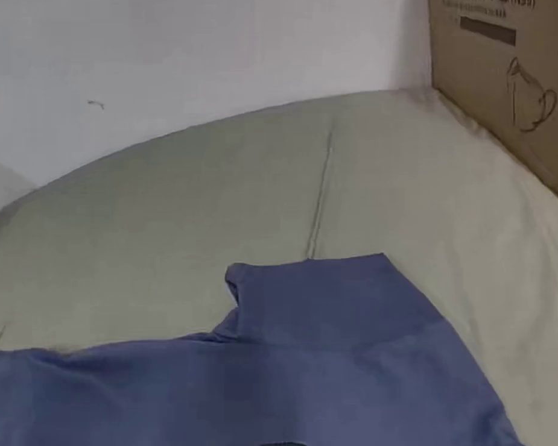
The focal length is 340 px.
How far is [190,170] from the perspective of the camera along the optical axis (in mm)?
686

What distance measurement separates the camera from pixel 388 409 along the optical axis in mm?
237

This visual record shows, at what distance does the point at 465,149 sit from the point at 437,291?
346 mm

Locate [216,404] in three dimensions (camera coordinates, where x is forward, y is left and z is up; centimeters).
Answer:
(27.0, 5.7, -15.9)

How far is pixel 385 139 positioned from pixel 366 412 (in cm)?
50.7

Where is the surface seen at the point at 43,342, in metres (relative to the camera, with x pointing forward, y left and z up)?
(0.390, 0.336, -0.148)

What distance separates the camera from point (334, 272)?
1.198 ft

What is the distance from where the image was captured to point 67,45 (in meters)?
0.771

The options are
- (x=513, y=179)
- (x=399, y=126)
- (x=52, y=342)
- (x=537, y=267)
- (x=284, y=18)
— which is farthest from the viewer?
(x=284, y=18)

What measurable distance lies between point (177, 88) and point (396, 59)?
0.587m

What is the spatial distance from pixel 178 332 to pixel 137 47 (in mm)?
798

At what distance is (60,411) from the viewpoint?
0.290 meters

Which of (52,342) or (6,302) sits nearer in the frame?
(52,342)

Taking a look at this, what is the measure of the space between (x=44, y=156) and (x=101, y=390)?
37.69 inches

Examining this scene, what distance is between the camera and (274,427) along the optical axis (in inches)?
9.61

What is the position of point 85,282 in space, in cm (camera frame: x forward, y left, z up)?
(47.0, 29.9, -7.9)

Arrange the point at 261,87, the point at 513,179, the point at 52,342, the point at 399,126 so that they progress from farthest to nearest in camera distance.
the point at 261,87, the point at 399,126, the point at 513,179, the point at 52,342

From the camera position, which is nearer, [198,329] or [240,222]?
[198,329]

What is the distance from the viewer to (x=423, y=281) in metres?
0.337

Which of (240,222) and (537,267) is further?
(240,222)

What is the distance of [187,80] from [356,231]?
0.694 meters

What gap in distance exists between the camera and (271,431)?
0.241 m

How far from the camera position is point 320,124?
0.733 m
